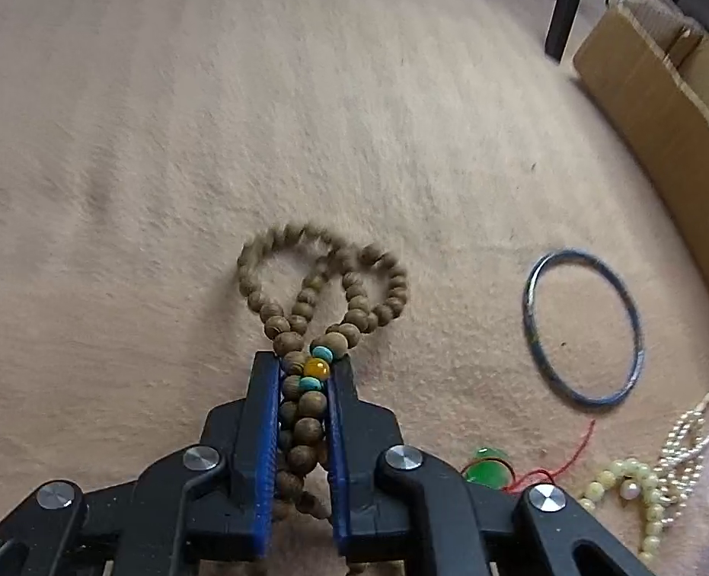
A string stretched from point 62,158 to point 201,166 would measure 0.057 meters.
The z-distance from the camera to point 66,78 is 0.166 meters.
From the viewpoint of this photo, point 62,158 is 0.151 meters away.
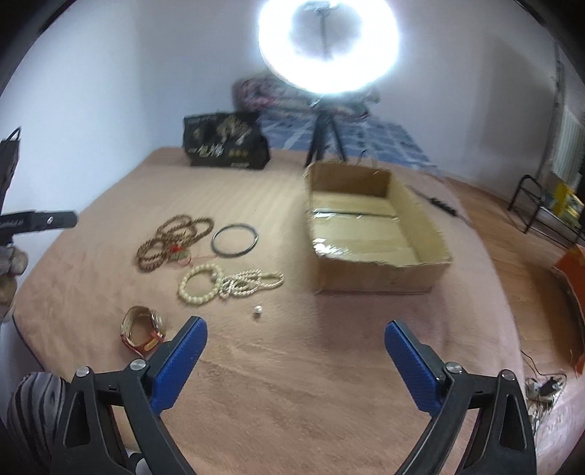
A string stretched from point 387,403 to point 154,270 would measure 0.333 meters.
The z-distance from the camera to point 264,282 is 0.272 meters.
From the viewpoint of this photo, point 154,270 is 0.280 meters away.
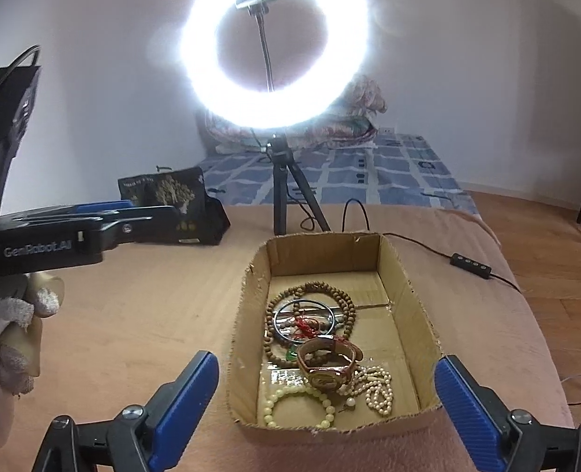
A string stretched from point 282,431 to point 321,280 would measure 0.243 meters.
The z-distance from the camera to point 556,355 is 0.492 meters.
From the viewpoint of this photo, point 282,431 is 0.163 meters away.
